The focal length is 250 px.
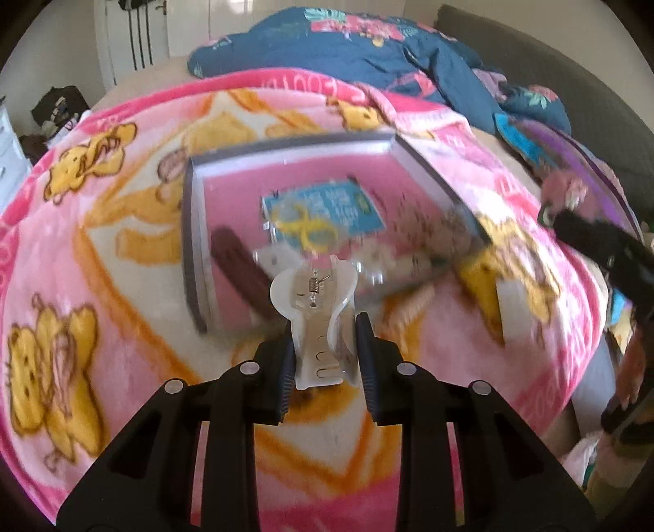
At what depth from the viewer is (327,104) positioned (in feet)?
1.385

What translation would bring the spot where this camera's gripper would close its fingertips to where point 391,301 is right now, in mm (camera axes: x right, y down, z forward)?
(60, 2, 93)

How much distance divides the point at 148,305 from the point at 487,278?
0.367m

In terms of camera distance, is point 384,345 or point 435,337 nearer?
point 384,345

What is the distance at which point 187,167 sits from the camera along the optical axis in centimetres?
24.8

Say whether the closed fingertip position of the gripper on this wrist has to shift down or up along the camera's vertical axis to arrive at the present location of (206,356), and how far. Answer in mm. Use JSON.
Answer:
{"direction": "down", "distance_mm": 41}

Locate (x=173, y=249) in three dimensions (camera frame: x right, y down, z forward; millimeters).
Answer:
(-157, -11, 223)

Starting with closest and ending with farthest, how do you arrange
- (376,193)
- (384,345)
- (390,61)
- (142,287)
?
(384,345) < (142,287) < (376,193) < (390,61)

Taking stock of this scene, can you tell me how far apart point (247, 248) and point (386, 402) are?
0.203 meters

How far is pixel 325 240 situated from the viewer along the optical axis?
0.814 feet

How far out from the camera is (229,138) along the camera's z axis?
0.343 metres

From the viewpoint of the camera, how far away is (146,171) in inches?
11.08

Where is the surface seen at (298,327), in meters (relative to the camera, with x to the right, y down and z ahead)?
(-0.012, 0.028, 0.102)

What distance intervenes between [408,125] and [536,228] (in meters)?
0.318

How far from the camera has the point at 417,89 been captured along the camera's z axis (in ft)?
1.727

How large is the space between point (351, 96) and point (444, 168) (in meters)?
0.245

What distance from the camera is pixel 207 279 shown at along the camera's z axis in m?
0.211

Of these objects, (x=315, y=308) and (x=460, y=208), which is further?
(x=460, y=208)

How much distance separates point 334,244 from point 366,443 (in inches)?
7.19

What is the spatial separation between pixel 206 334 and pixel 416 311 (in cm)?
17.2

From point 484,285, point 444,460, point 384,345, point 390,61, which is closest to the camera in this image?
point 444,460

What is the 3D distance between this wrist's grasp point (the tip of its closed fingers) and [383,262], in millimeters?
104

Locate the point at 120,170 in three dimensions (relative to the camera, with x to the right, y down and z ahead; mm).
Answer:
(-325, -142, 277)

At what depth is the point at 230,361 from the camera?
6.91 inches

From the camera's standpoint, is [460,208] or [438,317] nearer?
[438,317]

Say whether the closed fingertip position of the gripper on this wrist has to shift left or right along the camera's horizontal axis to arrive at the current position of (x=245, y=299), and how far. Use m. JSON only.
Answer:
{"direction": "left", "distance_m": 0.070}

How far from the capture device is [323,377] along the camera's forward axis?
108 millimetres
